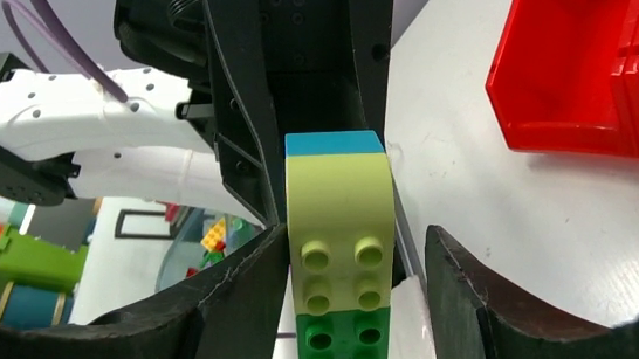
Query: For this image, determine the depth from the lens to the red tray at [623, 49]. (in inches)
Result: About 11.4 inches
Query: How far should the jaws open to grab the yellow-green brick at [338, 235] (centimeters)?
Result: About 3.1 centimeters
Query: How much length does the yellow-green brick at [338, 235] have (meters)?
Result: About 0.050 meters
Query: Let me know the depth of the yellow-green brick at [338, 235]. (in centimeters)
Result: About 13.8 centimeters
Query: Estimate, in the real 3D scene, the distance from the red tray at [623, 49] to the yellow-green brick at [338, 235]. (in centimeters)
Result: About 24.9 centimeters
